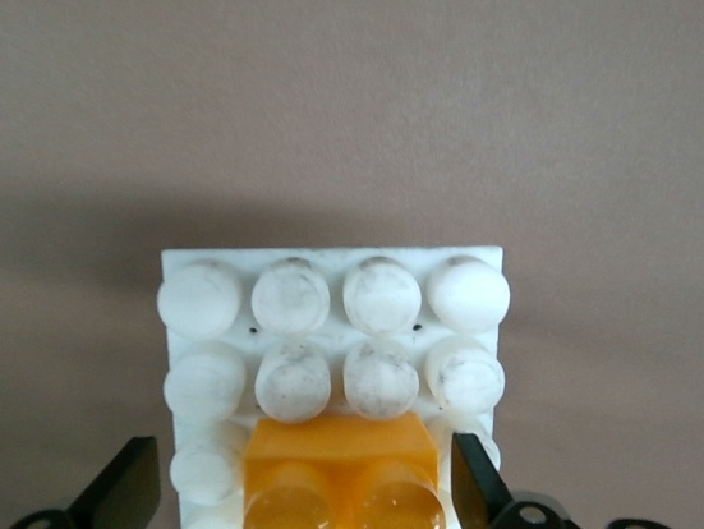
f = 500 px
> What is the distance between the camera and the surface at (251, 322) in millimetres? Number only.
185
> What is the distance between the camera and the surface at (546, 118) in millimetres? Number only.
186
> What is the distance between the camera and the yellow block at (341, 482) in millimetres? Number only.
153
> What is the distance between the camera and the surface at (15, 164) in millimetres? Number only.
175
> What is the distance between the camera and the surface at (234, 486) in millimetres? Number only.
180
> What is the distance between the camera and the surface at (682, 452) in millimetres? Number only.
216
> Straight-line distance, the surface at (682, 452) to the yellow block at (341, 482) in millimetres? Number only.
159
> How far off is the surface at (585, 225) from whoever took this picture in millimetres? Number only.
195
